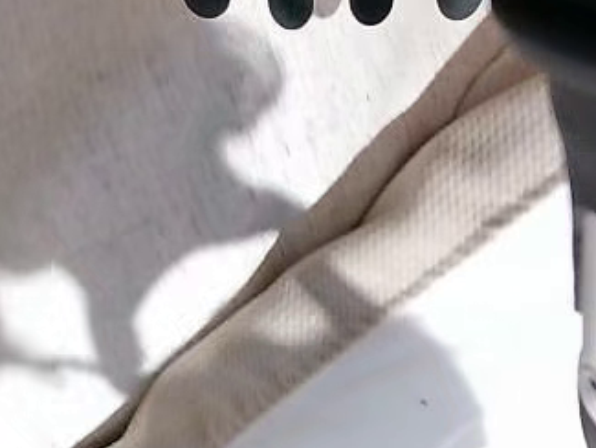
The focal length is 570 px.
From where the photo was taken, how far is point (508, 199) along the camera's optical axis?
197 millimetres

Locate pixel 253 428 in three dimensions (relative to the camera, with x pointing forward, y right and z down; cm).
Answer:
(22.8, -1.7, 7.7)

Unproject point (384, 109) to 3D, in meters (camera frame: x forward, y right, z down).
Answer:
(0.231, 0.035, -0.047)

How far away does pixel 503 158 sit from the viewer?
0.20m

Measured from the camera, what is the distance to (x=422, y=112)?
0.23 m

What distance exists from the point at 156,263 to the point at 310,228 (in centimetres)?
6.4

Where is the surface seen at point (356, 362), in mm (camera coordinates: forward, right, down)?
(219, 22, 51)

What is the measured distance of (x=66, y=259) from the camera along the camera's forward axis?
0.738 ft

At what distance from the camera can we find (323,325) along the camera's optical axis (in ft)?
0.72

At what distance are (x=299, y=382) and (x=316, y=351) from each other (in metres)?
0.01

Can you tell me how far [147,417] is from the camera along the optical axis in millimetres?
246

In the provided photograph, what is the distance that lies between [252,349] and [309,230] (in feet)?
0.17

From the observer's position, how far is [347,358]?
218 millimetres

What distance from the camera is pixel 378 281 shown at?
0.21m

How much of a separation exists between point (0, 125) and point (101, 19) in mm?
54

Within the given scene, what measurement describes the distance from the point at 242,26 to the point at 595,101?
6.89 inches

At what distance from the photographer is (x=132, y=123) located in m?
0.22
